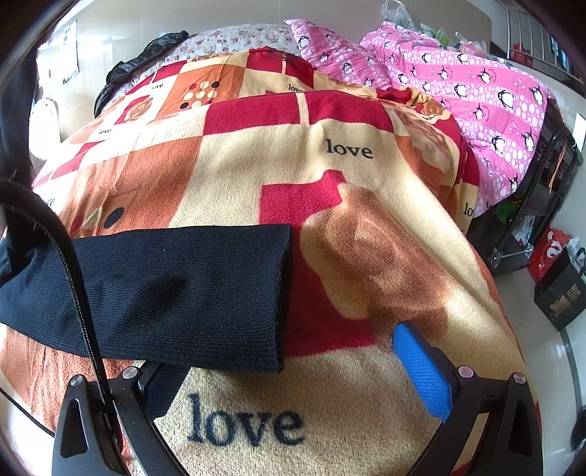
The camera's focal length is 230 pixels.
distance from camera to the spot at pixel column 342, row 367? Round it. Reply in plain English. Roughly 10 centimeters from the viewpoint.
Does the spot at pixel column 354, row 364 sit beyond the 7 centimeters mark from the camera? yes
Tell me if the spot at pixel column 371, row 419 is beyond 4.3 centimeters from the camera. yes
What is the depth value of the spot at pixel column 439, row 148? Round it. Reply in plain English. About 32 centimeters from the camera.
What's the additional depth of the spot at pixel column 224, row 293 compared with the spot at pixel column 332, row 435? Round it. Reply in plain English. By about 4 centimeters.
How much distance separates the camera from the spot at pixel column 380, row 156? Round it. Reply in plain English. 22 centimeters or so.
